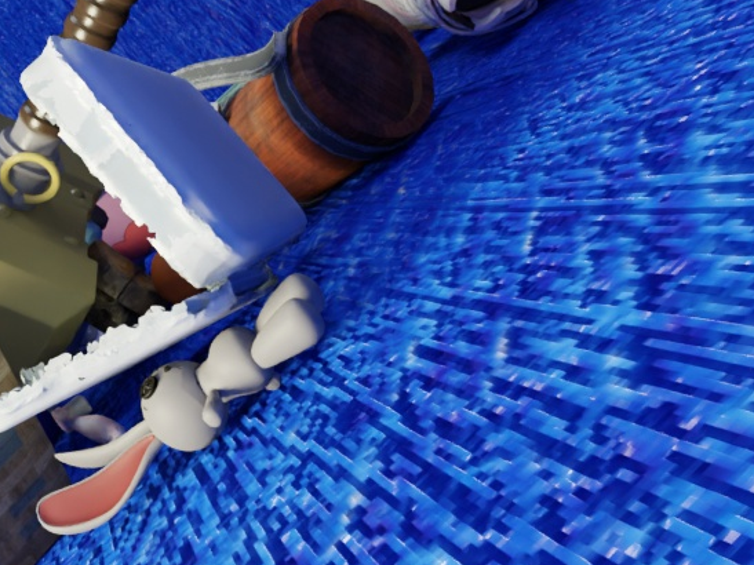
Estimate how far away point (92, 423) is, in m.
0.567
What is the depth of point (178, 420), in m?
0.385
